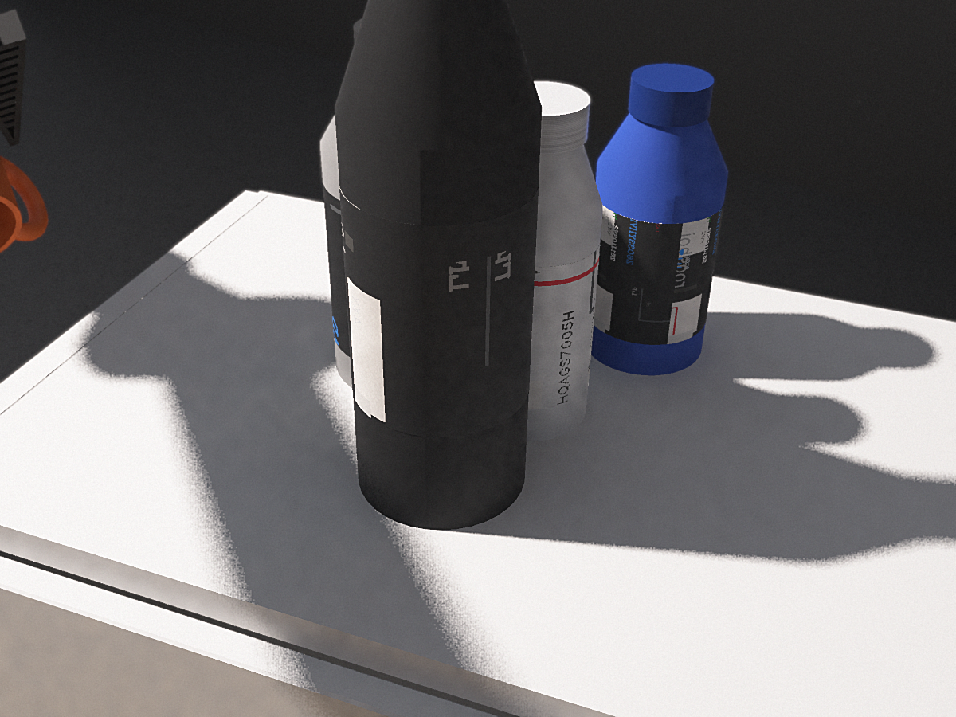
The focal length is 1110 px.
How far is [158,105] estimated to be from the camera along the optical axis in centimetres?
361.1

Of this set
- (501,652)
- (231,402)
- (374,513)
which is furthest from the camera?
(231,402)

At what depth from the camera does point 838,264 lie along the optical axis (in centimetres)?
279.5

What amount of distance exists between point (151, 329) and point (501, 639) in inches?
8.84

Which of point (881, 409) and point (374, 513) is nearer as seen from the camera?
point (374, 513)

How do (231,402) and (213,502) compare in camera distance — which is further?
(231,402)

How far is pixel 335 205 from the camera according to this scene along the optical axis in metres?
0.397

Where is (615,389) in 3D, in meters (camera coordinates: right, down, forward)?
(0.055, 0.013, 0.442)

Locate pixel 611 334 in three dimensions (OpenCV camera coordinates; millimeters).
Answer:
(54, -9, 446)

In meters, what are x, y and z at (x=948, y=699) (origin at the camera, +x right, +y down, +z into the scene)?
(0.135, 0.098, 0.319)

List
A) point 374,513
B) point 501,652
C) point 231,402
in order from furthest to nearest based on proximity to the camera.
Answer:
point 231,402
point 374,513
point 501,652

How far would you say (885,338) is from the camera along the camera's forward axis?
0.476 m

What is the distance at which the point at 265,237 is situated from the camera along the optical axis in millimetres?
544

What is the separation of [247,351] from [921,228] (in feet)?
9.286

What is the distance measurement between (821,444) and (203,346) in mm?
251

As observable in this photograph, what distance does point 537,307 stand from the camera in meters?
0.381

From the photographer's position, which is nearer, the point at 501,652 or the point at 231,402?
the point at 501,652

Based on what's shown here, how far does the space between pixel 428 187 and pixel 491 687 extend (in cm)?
14.6

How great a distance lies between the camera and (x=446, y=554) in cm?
36.5

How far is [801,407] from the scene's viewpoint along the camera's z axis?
434 mm

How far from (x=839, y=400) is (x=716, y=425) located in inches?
2.14

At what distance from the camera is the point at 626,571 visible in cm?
35.9

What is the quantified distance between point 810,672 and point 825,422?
12.6 cm
